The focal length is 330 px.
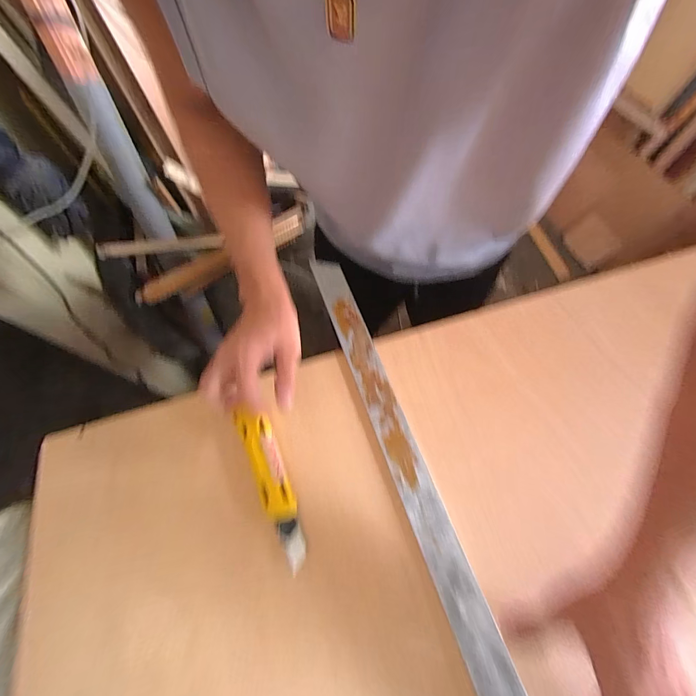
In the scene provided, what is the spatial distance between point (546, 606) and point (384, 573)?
0.432ft

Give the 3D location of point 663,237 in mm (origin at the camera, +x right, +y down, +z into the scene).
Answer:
(1129, -395, 1168)

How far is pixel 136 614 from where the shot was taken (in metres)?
0.298

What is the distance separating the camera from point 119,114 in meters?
0.638

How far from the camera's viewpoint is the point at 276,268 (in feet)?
1.161

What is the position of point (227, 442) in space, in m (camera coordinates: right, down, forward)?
(-0.134, 0.106, 0.364)

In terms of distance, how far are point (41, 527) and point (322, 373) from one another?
1.084 ft

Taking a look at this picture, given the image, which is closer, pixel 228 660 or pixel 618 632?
pixel 618 632

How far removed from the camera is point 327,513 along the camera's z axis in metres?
0.331

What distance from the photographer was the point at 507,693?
0.860 feet

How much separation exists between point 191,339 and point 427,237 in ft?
2.528

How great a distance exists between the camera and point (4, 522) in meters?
0.346

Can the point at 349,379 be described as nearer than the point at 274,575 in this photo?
No

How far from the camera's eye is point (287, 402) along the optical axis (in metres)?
0.337

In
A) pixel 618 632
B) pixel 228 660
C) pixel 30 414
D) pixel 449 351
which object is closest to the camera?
pixel 618 632

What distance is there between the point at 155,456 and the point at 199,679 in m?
0.205

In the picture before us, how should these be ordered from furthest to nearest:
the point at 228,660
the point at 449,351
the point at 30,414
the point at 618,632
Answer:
the point at 30,414 → the point at 449,351 → the point at 228,660 → the point at 618,632

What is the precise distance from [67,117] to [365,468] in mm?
864

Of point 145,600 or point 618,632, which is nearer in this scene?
point 618,632

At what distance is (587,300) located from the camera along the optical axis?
423mm

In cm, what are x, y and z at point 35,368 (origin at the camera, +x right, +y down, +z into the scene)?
(-157.1, 10.1, 163.9)

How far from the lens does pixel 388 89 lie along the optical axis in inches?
7.36

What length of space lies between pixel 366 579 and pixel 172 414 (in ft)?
0.893
